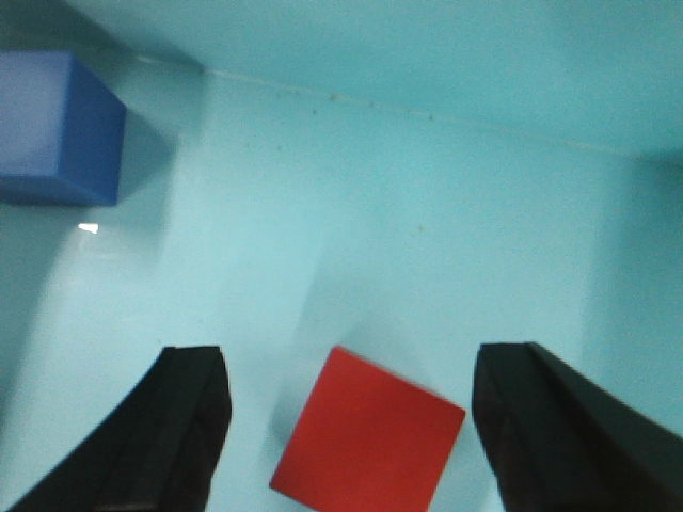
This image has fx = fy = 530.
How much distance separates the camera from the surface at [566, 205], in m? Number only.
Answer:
0.180
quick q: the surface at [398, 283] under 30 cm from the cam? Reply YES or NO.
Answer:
YES
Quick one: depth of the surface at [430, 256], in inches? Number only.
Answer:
7.0
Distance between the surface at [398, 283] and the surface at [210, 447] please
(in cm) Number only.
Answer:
9.1
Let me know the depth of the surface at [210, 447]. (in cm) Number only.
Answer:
9.8
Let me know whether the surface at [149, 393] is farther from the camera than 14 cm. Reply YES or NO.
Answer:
NO
